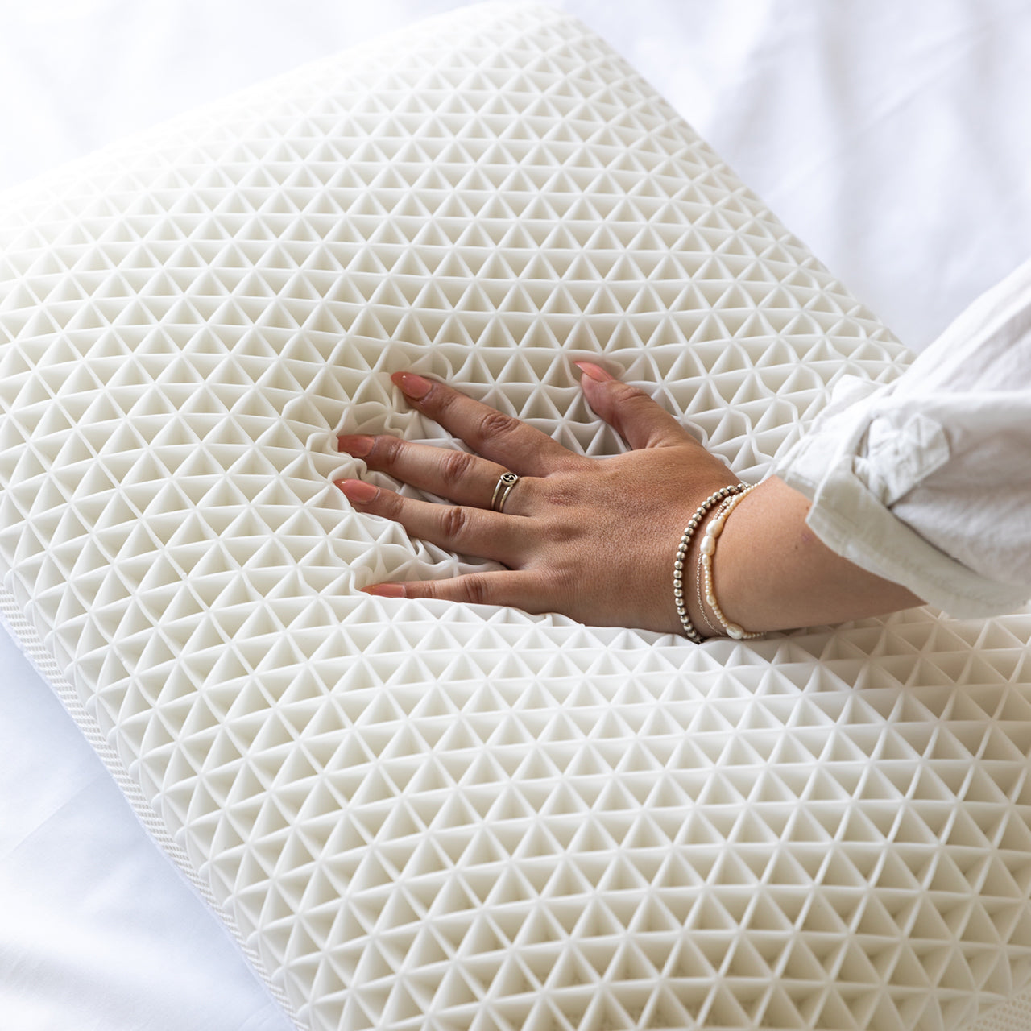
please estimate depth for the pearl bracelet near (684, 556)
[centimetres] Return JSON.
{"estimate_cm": 68.0}
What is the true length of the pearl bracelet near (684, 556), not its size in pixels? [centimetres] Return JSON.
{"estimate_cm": 6.3}
